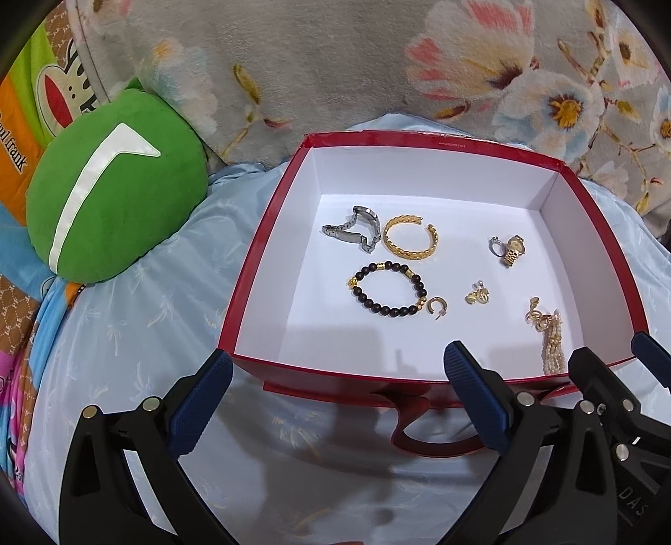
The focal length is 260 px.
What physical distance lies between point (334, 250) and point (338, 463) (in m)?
0.201

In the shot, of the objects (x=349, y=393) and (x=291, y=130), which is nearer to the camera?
(x=349, y=393)

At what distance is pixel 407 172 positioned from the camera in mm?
280

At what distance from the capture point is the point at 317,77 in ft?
0.884

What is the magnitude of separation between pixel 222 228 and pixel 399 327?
24.3 cm

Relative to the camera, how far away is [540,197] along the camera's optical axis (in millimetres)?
257

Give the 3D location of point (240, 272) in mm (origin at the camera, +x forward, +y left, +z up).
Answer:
(152, 58, 0)

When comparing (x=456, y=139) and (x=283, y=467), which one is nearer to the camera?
(x=283, y=467)

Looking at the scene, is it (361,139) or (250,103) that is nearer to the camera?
(361,139)

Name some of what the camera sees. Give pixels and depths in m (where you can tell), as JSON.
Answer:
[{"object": "silver bracelet", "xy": [356, 230]}, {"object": "red box", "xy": [268, 235], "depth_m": 0.186}, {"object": "gold cuff", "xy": [411, 242], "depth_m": 0.265}, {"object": "black bead bracelet", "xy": [390, 289]}, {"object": "green round cushion", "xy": [113, 184]}]

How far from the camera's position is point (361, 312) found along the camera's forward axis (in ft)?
0.741

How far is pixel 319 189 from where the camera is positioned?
1.039 feet

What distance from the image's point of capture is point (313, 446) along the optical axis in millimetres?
159

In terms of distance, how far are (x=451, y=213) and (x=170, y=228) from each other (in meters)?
0.398

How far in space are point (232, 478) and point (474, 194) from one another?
392 millimetres

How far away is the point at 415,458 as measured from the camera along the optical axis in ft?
0.475

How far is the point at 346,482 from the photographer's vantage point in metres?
0.139

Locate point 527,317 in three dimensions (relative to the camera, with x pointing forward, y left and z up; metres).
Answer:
(0.200, -0.188, -0.044)
